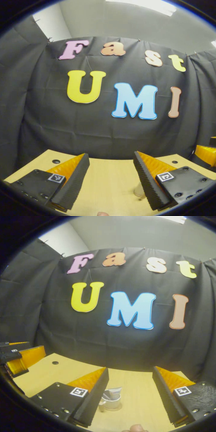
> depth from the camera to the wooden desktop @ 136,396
35.0 cm
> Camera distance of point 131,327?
69.7 cm
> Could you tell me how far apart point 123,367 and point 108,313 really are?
50.8 cm
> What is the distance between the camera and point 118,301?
74.0 cm
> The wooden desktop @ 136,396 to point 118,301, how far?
73.7 cm
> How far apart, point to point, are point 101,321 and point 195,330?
78.3 cm
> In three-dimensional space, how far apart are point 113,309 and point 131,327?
21.1 cm
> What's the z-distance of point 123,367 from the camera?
69.6 cm
